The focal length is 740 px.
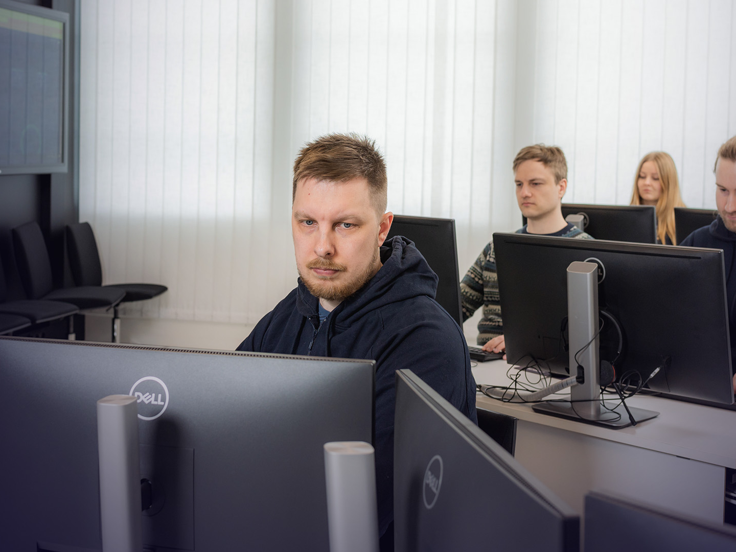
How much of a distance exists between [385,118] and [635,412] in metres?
3.15

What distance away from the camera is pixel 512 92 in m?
4.62

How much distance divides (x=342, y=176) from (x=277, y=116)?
362 cm

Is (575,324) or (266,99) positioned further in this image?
(266,99)

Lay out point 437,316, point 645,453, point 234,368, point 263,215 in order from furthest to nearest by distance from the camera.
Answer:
point 263,215 → point 645,453 → point 437,316 → point 234,368

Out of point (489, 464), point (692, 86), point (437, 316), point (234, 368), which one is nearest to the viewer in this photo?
point (489, 464)

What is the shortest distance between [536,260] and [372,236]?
65 cm

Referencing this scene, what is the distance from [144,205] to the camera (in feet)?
17.2

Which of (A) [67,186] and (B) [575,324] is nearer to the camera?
(B) [575,324]

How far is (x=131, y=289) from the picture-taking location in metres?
4.86

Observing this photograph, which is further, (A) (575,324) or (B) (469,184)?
(B) (469,184)

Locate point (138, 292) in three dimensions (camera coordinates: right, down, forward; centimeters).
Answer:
(-152, 11, 484)

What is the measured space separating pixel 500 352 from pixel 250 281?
2735mm

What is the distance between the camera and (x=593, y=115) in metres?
4.47

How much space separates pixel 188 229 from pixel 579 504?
375cm

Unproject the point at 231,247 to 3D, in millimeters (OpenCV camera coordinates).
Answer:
(-953, -198, 5130)

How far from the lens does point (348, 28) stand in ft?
15.8

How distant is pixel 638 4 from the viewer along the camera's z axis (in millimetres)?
4318

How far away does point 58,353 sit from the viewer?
1012 mm

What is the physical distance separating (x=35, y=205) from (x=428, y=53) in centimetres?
286

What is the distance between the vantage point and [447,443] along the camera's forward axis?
2.40ft

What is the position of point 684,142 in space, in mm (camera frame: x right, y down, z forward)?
(1836, -774, 4306)

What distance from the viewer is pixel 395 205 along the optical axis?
4.89 m
